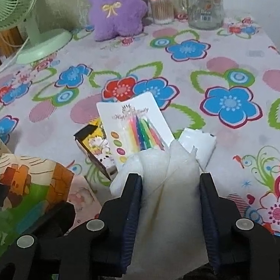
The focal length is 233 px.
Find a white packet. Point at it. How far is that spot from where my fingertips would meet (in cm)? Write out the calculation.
Where the fingertips would meet: pixel (170, 186), depth: about 12.9 cm
White packet: pixel (201, 145), depth: about 22.6 cm
Ahead = object depth - fingertip depth = 22.6 - 12.9 = 9.7 cm
Right of the fingertips: about 3.1 cm
Down from the fingertips: about -1.4 cm
Distance = sqrt(ahead^2 + right^2 + down^2) = sqrt(9.7^2 + 3.1^2 + (-1.4)^2) = 10.3 cm
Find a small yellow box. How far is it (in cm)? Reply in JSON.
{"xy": [95, 146], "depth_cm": 23.9}
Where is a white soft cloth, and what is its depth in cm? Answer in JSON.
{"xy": [171, 203], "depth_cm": 11.2}
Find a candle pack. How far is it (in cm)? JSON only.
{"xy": [137, 124], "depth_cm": 24.2}
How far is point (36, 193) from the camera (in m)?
0.112
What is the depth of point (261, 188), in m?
0.207
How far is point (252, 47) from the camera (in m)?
0.411
